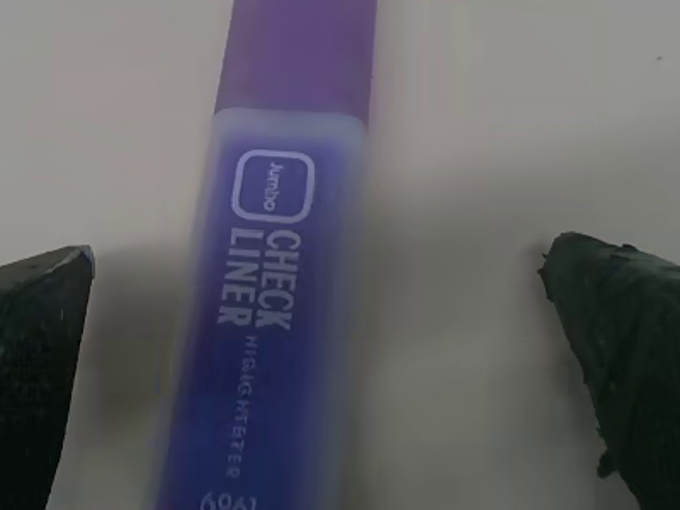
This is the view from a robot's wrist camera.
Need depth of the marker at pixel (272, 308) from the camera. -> 9.2 centimetres.
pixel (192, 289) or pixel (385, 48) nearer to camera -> Pixel (192, 289).
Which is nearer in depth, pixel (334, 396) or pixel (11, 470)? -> Pixel (11, 470).
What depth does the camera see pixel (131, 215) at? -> 11.6 centimetres.
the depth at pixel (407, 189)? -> 12.0 centimetres.
